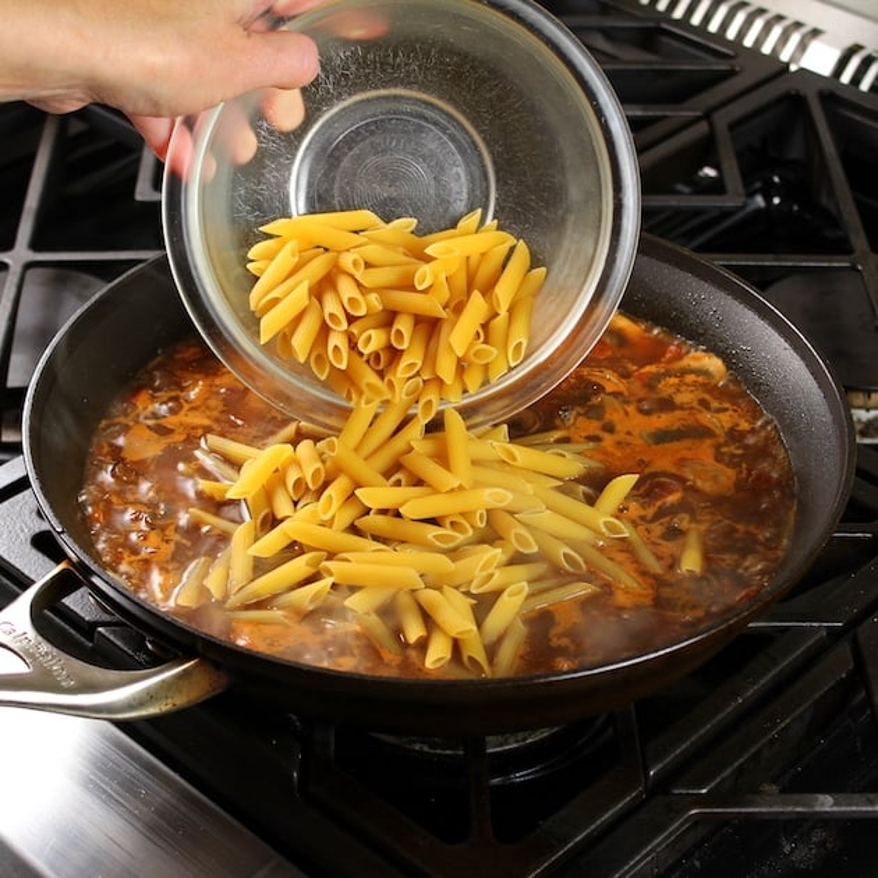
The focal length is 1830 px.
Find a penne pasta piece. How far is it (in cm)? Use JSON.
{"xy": [325, 220], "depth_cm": 77.9}
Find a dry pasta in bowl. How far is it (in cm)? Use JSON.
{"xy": [393, 303], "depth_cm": 77.9}
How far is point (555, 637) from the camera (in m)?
0.723
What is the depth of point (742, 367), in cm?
84.4
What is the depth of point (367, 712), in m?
0.648
